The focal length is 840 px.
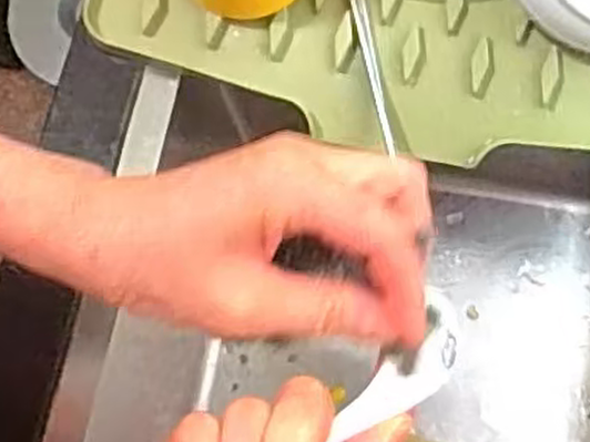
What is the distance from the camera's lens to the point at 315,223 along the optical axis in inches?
11.63

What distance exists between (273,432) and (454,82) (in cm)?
25.9

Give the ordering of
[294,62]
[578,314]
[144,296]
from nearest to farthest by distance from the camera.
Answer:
[144,296] < [294,62] < [578,314]

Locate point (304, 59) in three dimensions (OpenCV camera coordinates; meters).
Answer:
(0.006, -0.096, 0.492)

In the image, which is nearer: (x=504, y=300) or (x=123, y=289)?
(x=123, y=289)

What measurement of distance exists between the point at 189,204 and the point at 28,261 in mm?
65

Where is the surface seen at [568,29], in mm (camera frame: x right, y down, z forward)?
(151, -106, 449)

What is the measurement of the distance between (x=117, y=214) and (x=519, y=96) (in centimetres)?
26.9

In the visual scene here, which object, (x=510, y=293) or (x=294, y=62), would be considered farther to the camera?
(x=510, y=293)

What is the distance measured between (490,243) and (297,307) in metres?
0.37

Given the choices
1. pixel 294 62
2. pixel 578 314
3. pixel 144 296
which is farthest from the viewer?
pixel 578 314

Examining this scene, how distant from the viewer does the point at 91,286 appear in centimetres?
30.7

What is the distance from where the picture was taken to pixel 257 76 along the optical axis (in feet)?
1.61

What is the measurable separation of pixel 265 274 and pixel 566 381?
38.0 cm

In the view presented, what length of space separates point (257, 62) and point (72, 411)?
0.919ft

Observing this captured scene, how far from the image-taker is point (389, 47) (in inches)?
19.32

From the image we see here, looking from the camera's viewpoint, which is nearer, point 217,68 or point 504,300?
point 217,68

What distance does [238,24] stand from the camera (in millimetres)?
504

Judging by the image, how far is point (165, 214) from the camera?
0.983 ft

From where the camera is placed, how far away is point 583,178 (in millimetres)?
637

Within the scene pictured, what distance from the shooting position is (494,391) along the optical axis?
614mm

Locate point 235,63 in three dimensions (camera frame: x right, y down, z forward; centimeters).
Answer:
(-3.5, -9.4, 49.4)
